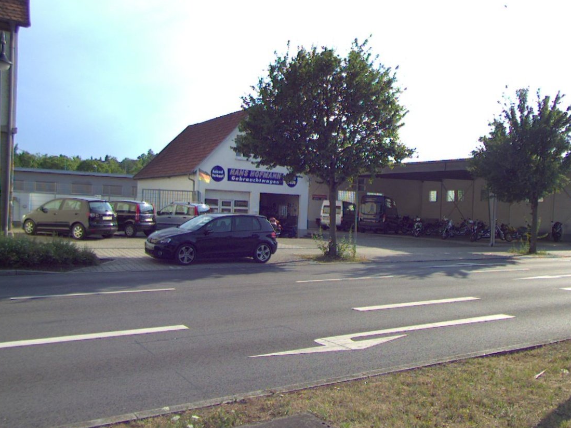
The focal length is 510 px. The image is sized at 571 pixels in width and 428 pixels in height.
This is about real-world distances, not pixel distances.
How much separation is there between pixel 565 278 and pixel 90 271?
11.8 m

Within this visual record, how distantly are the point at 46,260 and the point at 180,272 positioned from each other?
11.2 feet

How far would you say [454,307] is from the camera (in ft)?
27.7

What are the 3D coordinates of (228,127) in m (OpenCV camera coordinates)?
(-3.47, -5.05, 31.06)

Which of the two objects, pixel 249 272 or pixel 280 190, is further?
pixel 280 190

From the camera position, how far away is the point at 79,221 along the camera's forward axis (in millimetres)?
19388

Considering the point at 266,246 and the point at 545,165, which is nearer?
the point at 266,246

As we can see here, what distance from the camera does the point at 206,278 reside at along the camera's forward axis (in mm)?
11807

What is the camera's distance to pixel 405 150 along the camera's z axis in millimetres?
19657

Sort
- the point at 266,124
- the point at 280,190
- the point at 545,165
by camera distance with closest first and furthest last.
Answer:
the point at 266,124
the point at 545,165
the point at 280,190

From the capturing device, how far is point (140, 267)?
1355 cm

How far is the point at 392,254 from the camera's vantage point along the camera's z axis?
63.5ft

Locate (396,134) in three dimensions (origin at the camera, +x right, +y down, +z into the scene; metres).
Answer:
(4.21, -2.92, 19.52)

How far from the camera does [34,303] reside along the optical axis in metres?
8.23

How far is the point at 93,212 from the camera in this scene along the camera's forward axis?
64.1 ft

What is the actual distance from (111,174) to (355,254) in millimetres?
39071

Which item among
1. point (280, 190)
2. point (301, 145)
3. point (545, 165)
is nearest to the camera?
point (301, 145)

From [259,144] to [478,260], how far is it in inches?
339

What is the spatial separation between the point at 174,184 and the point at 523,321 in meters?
26.6

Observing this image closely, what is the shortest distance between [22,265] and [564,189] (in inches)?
1479

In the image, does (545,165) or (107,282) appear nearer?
(107,282)

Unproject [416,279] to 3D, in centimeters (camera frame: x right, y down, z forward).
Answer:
(314, 151, 1232)

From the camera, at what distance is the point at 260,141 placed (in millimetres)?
16777
